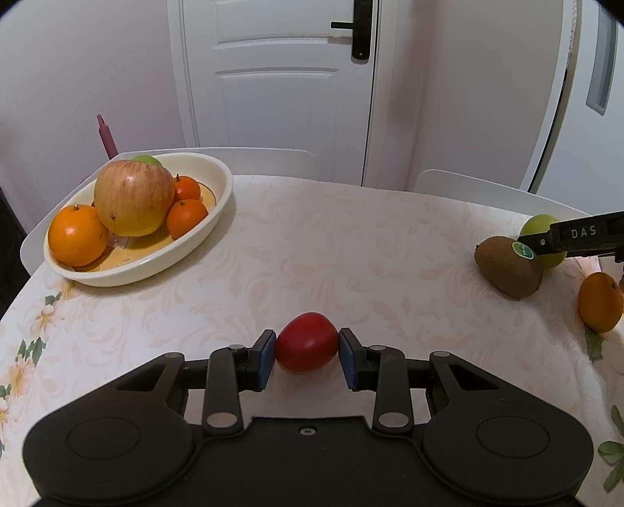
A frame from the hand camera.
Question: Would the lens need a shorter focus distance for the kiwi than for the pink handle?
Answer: yes

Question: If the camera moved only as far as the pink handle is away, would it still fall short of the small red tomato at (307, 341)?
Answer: no

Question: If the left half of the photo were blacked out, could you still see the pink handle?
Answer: no

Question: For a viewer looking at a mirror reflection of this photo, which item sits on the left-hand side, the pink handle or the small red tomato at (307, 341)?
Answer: the small red tomato

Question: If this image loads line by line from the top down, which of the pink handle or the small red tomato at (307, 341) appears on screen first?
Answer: the pink handle

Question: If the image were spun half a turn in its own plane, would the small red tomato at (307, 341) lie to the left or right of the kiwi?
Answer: right

